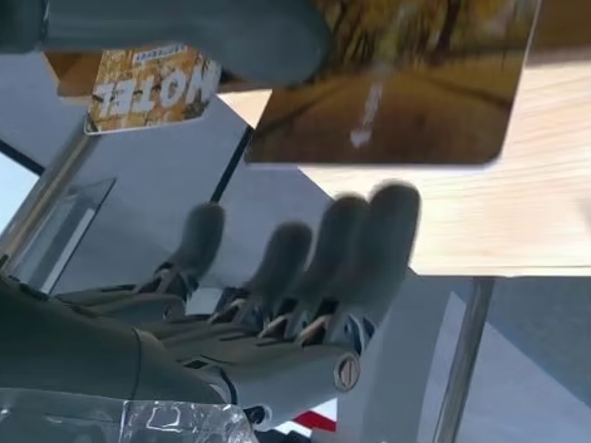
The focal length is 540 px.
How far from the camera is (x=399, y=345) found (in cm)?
135.4

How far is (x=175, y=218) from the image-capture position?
9.961ft

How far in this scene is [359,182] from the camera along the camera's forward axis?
442 millimetres

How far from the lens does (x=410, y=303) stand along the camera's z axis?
1.41 metres

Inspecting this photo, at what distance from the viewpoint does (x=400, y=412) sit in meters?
1.31

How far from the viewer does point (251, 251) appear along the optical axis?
3.14 m

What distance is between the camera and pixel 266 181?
2341 mm
